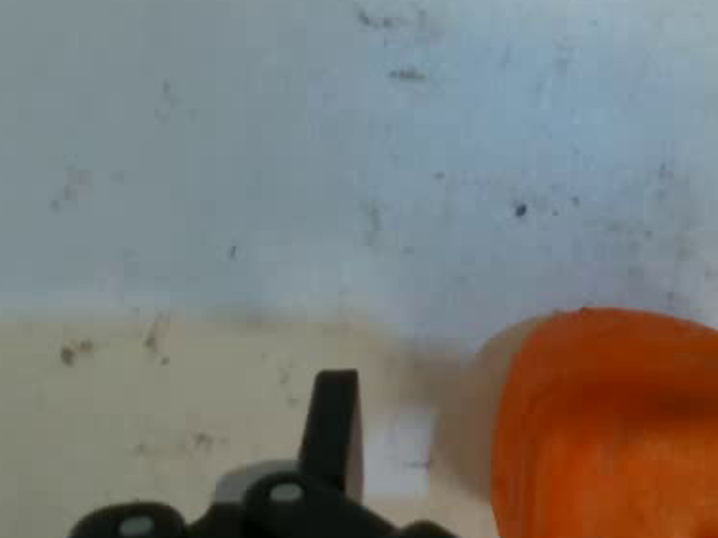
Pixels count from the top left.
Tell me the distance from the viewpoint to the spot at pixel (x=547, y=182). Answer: 233mm
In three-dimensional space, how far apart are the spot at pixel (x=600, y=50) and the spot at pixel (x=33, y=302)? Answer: 124mm
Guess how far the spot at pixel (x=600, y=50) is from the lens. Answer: 233mm
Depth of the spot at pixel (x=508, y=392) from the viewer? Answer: 220mm
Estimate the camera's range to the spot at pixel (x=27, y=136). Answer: 228mm
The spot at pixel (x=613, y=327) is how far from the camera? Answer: 205mm
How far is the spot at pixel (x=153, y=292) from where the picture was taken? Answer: 231mm
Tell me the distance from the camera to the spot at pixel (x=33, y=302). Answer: 230mm
